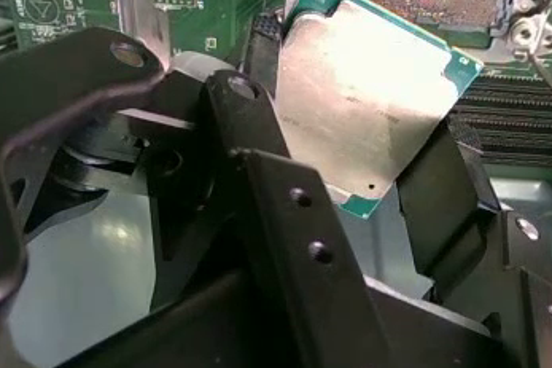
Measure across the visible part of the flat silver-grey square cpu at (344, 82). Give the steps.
True size ≈ 4.3 cm
Edges: (285, 36), (423, 144)
Apparent size = √((423 - 285)² + (144 - 36)²) = 175 px
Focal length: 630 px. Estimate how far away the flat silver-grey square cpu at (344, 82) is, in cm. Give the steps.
Depth = focal length · true size / apparent size = 630 · 4.3 / 175 = 15.5 cm
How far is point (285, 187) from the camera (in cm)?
9.0
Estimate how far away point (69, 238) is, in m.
0.21
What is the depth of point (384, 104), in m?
0.15
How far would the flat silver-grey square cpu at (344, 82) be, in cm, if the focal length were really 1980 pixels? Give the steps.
Depth = focal length · true size / apparent size = 1980 · 4.3 / 175 = 48.7 cm
